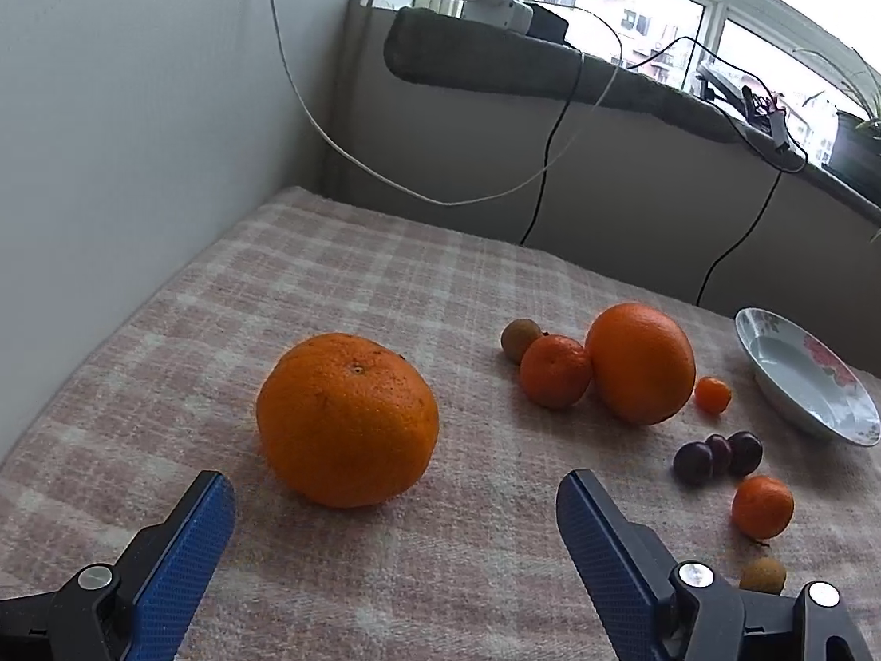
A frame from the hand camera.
**If this photo is mirrored horizontally, which side of the small orange at 555,374 will the big orange at 347,417 be on, right or left?
A. right
B. left**
A

**If the small orange at 555,374 got shoved toward the big orange at 347,417, would it move to the right from the camera's view?
A. yes
B. no**
B

**Suppose a sound pulse were emitted from the camera. Which would it hit sooner, the big orange at 347,417 or the small orange at 555,374?
A. the small orange
B. the big orange**
B

